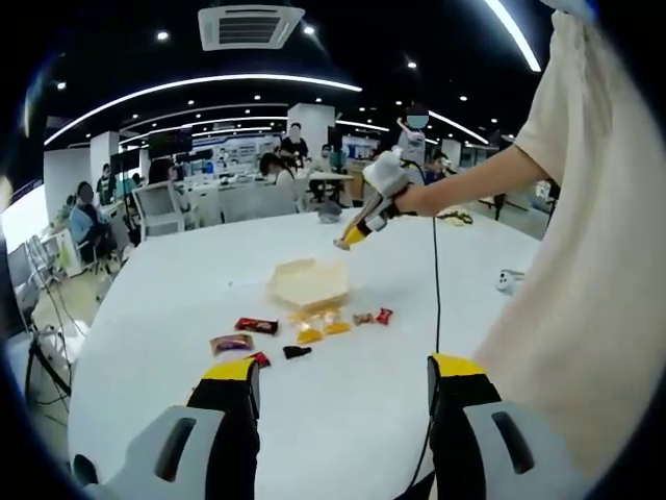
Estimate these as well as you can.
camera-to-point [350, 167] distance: 454.4cm
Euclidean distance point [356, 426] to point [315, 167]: 422.1cm
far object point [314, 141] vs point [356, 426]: Point [314, 141]
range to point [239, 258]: 69.3cm
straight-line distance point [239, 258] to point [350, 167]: 436.9cm
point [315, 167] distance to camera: 395.7cm
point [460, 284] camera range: 60.8cm
